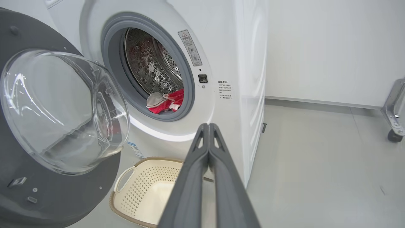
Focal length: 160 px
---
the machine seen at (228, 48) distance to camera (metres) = 0.29
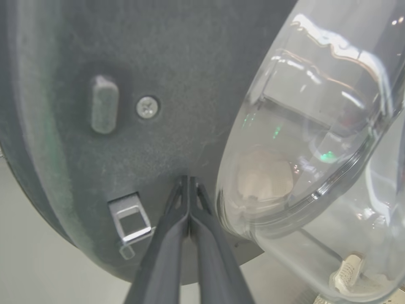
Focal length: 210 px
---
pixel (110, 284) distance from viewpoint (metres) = 0.39
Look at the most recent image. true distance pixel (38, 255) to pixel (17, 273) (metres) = 0.05
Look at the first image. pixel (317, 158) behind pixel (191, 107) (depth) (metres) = 0.20
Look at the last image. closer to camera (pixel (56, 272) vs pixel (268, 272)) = pixel (56, 272)
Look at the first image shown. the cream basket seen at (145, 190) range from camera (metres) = 0.64
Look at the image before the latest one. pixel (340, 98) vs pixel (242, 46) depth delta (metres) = 0.48
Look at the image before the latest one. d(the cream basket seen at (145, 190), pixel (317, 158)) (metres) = 0.74
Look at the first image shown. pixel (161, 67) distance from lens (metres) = 0.66
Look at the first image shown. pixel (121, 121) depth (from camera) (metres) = 0.37
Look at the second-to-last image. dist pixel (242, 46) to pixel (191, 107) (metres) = 0.22
